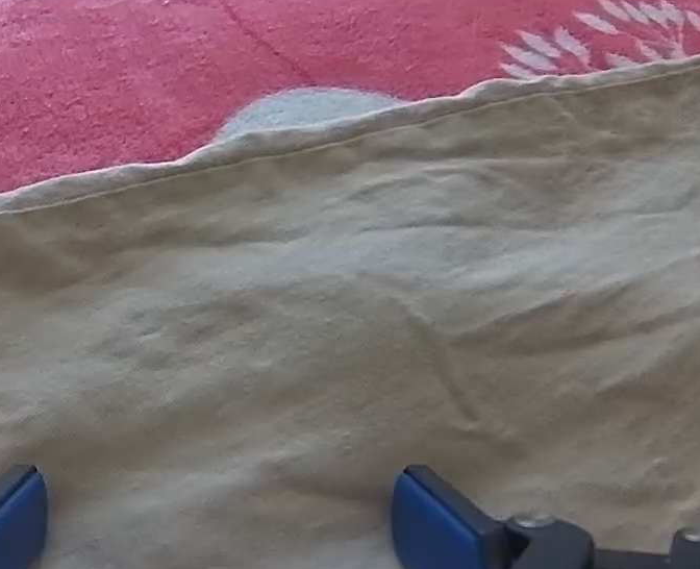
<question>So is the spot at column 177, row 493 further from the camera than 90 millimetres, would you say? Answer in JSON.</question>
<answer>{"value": true}</answer>
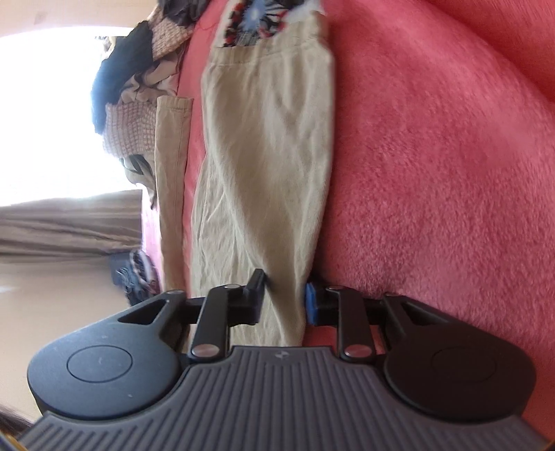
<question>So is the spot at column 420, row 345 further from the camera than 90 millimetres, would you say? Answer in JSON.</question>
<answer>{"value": false}</answer>
